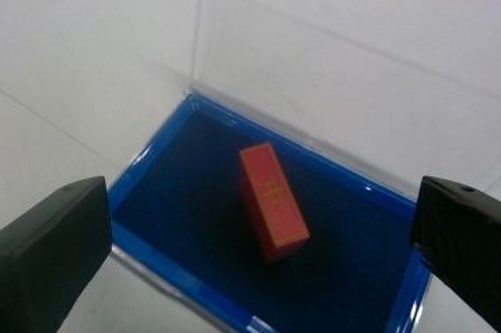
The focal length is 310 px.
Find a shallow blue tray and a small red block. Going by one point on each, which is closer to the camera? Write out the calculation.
Shallow blue tray: pixel (346, 290), depth ~ 11.8 cm
Small red block: pixel (280, 228), depth ~ 8.6 cm
Depths: 8.6 < 11.8
Answer: small red block
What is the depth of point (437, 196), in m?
0.079
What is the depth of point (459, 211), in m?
0.073
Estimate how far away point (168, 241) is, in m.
0.127
